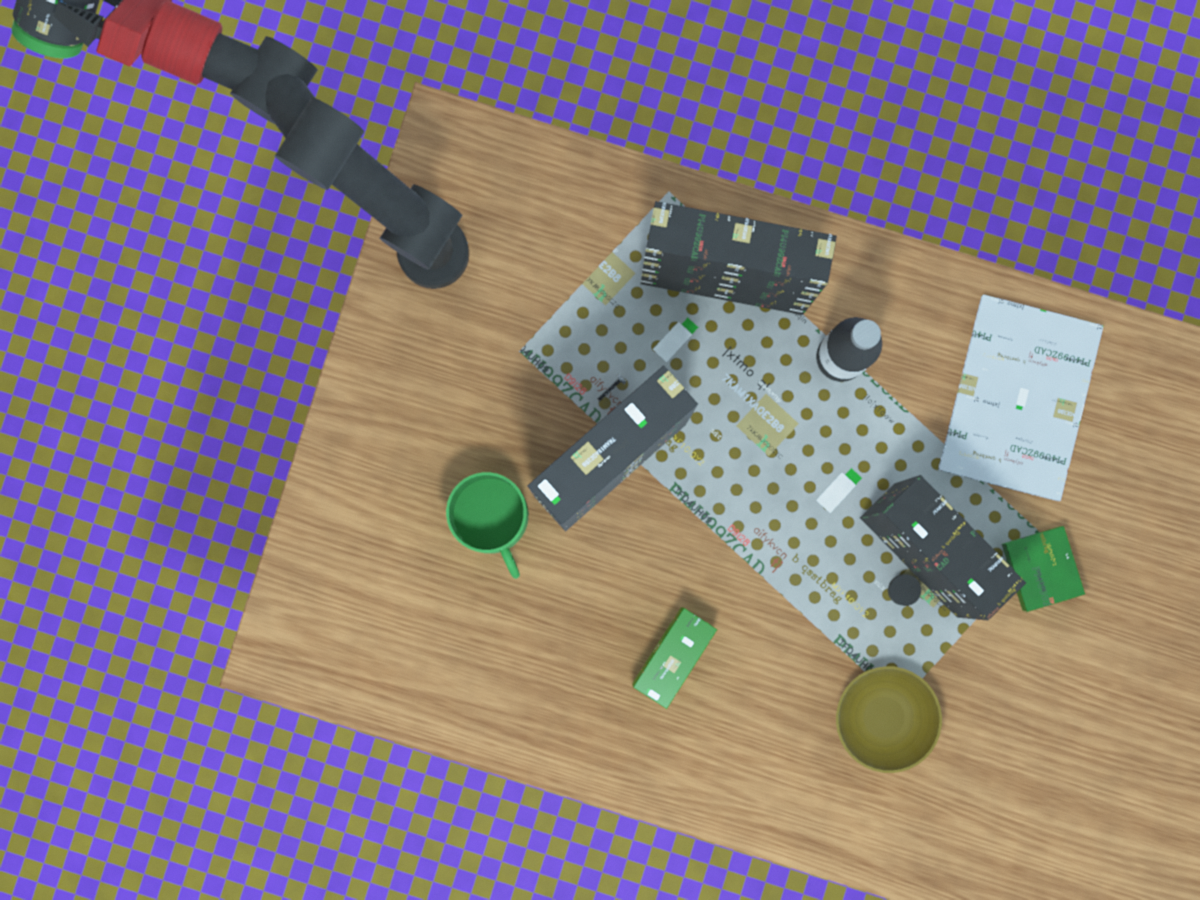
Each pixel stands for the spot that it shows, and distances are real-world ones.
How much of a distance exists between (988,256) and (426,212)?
4.446 feet

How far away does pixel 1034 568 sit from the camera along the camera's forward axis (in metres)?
2.44

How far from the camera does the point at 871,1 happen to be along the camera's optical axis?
3.37 metres

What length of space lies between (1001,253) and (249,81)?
156.1 centimetres

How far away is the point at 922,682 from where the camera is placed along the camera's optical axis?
94.87 inches

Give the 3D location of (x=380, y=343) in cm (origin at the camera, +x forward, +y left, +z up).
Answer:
(247.8, 26.1, 12.7)

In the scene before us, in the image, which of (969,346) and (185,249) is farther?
(185,249)

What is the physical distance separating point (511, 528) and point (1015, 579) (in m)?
0.59

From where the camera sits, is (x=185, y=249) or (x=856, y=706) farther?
(x=185, y=249)

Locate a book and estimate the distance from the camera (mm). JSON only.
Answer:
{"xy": [1020, 398], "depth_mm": 2466}

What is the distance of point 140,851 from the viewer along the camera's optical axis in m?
3.28

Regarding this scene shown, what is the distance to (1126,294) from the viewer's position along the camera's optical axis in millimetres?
3338

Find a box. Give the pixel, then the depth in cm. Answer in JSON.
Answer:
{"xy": [1044, 568], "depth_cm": 243.6}

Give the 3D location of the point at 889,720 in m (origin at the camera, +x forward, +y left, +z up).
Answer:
(2.447, -0.340, -0.318)

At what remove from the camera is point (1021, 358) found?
2469 millimetres

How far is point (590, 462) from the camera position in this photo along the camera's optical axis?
7.107ft

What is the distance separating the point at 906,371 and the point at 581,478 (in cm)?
51.0

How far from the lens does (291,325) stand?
333.0 centimetres

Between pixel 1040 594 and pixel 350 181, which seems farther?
pixel 1040 594
